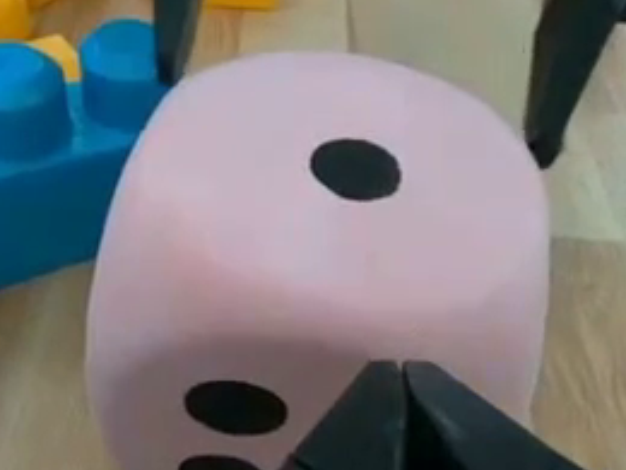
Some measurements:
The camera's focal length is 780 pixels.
Measured from the camera, is point (x=550, y=177) farther than point (x=285, y=304)?
A) No
B) Yes
Answer: B) Yes
How far into the scene is point (x=422, y=100), counting from the camera?
A) 0.154 m
B) 0.097 m
Answer: A) 0.154 m
How much extra depth does point (x=420, y=292) have over point (x=412, y=451)?
A) 0.060 m
B) 0.034 m
Answer: B) 0.034 m
How far away does point (x=290, y=420) sit from the point where this was shot?
A) 0.284 m
B) 0.130 m
Answer: B) 0.130 m
Depth estimate for point (x=593, y=413), please.
A) 0.123 m
B) 0.043 m
C) 0.073 m
D) 0.208 m
Answer: D) 0.208 m
What distance separates point (x=422, y=100) from point (x=285, y=304)?
A) 0.118 m
B) 0.058 m
C) 0.239 m
Answer: B) 0.058 m
Tell me how far it is between point (x=550, y=177) and point (x=420, y=292).
A) 0.174 m
B) 0.296 m
Answer: A) 0.174 m
